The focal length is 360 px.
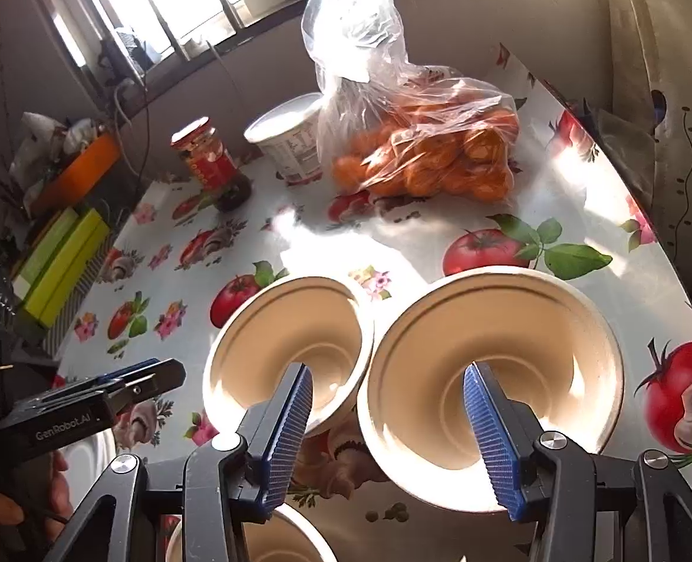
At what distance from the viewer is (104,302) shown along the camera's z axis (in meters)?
0.529

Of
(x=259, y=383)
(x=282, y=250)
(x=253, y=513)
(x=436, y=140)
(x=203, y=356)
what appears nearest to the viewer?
(x=253, y=513)

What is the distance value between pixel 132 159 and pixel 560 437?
0.951m

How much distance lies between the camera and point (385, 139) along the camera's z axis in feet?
1.147

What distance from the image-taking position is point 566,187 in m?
0.269

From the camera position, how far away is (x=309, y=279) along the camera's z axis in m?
0.264

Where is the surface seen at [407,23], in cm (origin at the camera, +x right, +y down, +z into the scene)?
(8.7, -41.0, 46.5)

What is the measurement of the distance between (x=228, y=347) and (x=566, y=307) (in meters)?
0.230

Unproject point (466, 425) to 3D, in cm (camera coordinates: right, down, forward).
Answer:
(6.8, 8.5, 19.1)

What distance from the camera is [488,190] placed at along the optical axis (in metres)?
0.288

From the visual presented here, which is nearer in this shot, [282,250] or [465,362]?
[465,362]

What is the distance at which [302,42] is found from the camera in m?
0.526

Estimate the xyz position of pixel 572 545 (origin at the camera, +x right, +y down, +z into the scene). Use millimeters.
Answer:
(37, 46, 40)

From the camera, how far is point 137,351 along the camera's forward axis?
15.54 inches

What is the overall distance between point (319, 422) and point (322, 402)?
6.5 cm

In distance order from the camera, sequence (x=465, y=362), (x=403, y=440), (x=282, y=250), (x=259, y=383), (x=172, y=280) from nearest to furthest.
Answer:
1. (x=403, y=440)
2. (x=465, y=362)
3. (x=259, y=383)
4. (x=282, y=250)
5. (x=172, y=280)

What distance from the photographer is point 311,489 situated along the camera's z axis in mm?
209

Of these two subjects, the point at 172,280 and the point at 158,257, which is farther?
the point at 158,257

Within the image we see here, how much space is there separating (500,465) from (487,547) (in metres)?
0.124

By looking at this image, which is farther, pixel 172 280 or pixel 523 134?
pixel 172 280

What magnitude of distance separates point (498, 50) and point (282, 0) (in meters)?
0.401

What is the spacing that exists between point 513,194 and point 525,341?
166mm

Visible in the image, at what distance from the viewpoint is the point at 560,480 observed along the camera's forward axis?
0.187ft
